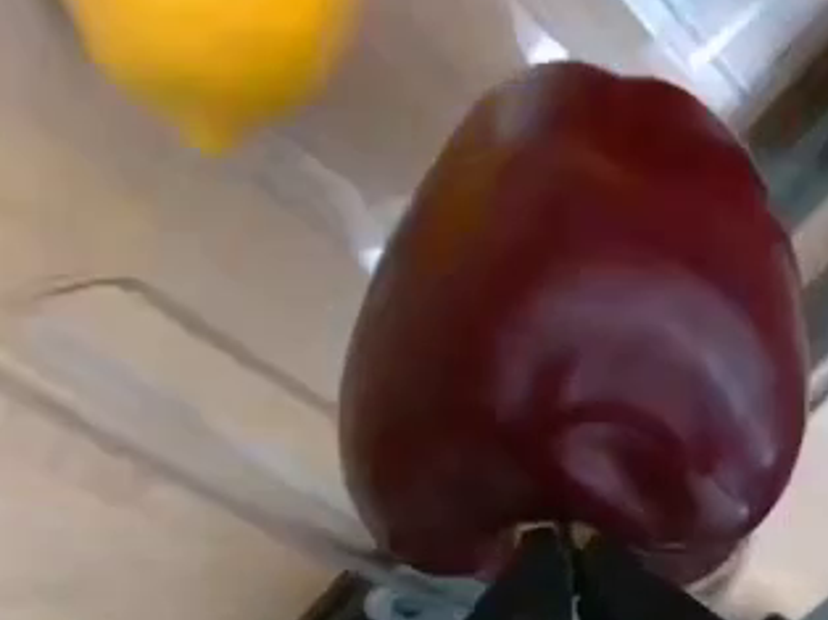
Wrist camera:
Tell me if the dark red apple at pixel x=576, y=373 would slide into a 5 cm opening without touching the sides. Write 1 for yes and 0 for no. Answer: 0
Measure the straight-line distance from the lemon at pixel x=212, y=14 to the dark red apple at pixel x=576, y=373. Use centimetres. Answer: Best guess: 8.6 cm.
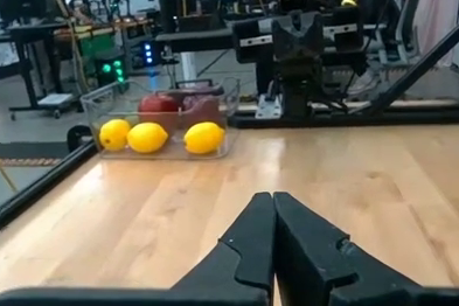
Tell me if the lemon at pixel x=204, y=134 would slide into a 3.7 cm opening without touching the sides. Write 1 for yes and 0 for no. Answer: 0
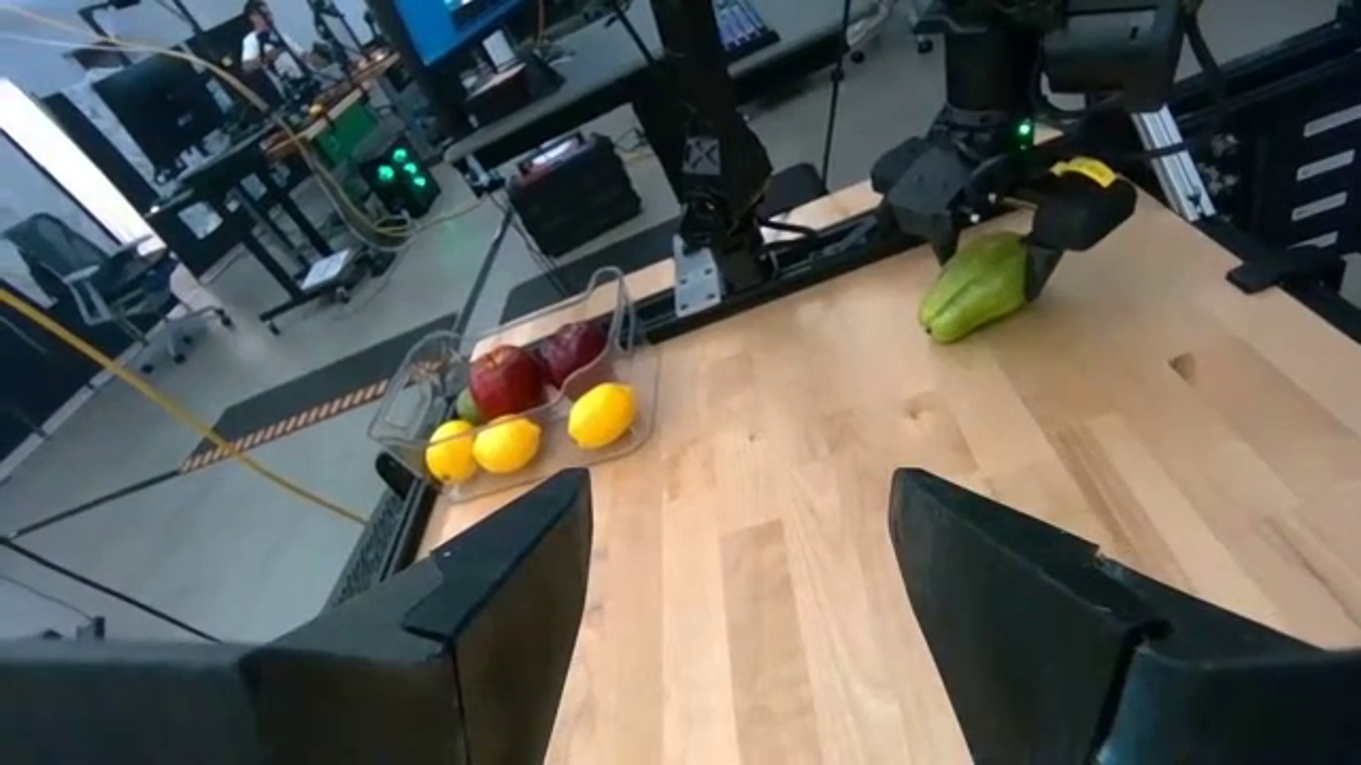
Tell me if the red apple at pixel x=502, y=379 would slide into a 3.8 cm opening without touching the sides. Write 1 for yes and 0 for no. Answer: 0
